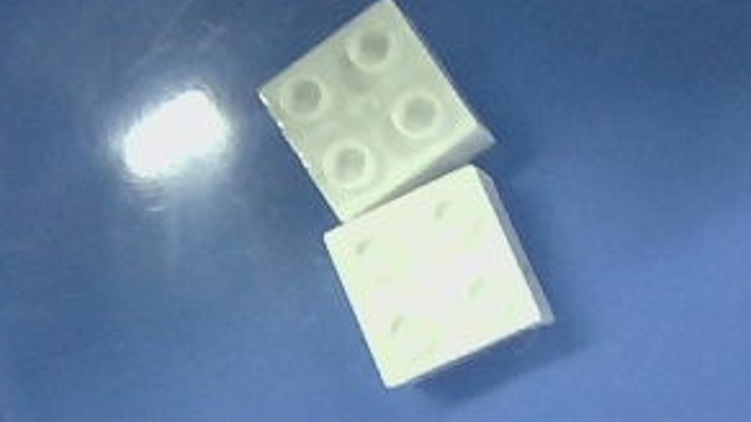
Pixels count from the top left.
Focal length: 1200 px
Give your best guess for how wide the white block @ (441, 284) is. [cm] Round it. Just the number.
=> 3
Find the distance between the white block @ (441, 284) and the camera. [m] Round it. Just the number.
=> 0.22
